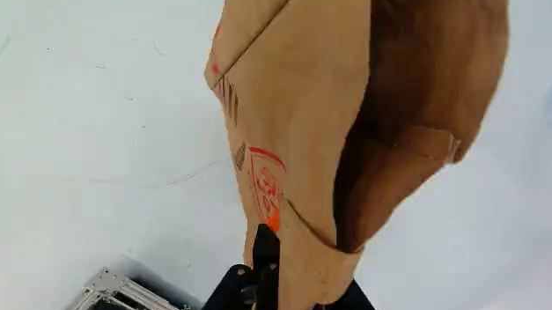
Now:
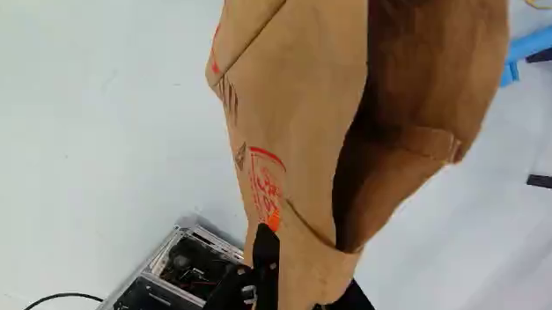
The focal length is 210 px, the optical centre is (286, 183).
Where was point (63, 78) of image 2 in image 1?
out of view
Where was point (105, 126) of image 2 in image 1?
out of view
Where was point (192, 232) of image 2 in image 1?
[115, 293]
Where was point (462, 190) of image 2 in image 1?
[499, 258]
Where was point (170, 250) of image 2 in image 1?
out of view
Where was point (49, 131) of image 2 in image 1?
out of view
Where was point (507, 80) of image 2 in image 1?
out of view
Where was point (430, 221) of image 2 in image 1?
[450, 291]
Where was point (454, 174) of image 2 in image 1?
[494, 239]
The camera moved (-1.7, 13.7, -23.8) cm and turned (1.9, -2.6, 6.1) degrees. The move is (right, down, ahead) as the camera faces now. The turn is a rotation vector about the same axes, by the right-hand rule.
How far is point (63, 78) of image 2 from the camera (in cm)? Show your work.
Match in image 1: out of view, so can't triangulate
Estimated depth ≈ 63.9 cm
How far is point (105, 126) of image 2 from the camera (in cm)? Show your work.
Match in image 1: out of view, so can't triangulate
Estimated depth ≈ 68.7 cm
